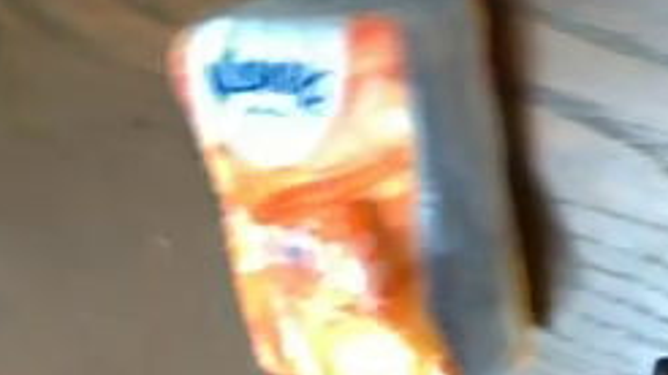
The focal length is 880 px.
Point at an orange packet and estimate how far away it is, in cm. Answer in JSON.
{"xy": [338, 194], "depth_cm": 14.4}
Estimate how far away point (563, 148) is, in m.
0.152
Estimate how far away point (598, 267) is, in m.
0.157
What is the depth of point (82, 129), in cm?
23.7
